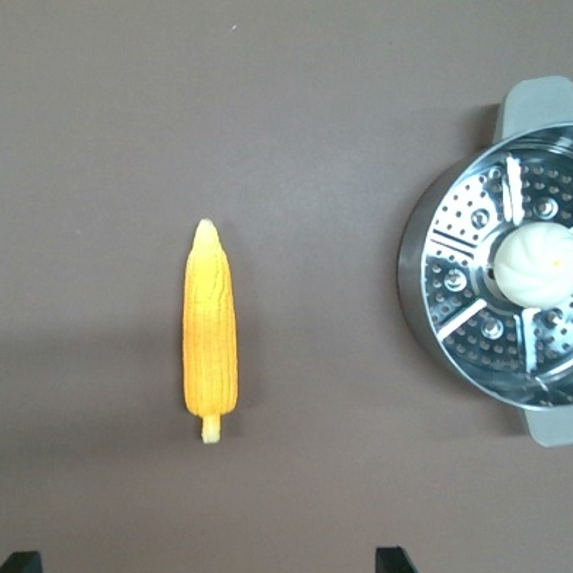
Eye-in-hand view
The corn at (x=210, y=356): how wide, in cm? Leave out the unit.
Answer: 4.8
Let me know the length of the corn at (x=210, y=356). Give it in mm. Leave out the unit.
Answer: 209
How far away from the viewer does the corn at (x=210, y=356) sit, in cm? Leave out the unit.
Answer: 51.6
